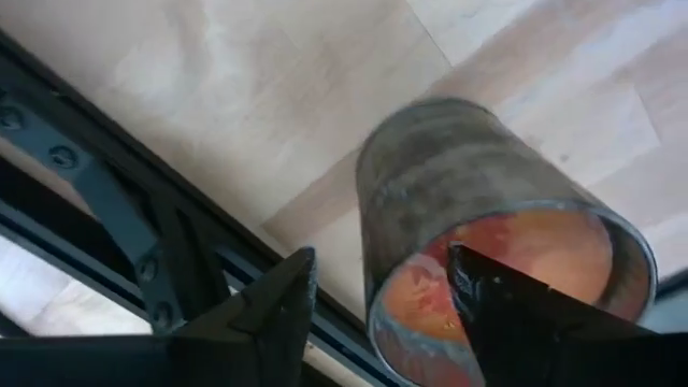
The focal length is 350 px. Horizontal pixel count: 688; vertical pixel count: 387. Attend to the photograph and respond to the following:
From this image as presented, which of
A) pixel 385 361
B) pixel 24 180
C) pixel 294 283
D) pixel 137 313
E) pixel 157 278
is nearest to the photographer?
pixel 294 283

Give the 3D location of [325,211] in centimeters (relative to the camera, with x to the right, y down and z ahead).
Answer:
(-1.1, 0.7, 17.9)

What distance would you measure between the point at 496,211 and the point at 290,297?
0.051 meters

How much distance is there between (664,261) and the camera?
0.640ft

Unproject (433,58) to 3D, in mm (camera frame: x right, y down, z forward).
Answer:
(36, -57, 142)

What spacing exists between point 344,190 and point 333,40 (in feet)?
0.226

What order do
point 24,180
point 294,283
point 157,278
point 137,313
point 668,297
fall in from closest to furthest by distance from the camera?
point 294,283, point 157,278, point 24,180, point 137,313, point 668,297

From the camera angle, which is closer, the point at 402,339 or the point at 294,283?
the point at 294,283

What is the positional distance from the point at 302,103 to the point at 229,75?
33 millimetres

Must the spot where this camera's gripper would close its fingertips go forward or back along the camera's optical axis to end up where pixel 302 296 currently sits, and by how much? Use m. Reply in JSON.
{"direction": "back", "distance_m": 0.024}

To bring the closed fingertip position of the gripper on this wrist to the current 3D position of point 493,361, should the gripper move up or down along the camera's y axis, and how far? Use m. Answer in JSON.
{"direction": "down", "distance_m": 0.019}

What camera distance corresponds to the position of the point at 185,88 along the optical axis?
5.88 inches

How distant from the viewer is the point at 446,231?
8.5cm

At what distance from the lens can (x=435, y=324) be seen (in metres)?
0.123

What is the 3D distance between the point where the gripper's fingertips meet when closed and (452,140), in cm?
4.7

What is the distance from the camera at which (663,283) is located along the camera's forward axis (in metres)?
0.203

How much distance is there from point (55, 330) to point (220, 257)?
0.484 ft

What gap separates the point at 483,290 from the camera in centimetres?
8.3

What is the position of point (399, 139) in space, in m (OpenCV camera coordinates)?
(0.021, -0.023, 0.136)

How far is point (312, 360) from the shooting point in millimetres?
224

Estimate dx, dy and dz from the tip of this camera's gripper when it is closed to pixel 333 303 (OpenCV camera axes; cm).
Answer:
(-1.8, 4.5, 9.8)

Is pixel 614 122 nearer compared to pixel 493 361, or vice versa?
pixel 493 361

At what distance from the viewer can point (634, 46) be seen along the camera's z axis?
13.9 centimetres

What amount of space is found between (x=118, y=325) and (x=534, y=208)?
0.246 m

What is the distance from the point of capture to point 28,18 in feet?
0.450

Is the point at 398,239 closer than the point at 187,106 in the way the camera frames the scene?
Yes
